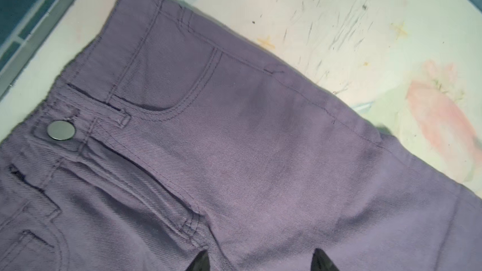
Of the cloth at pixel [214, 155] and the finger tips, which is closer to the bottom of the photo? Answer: the finger tips
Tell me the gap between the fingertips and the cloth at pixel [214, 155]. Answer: 0.134m
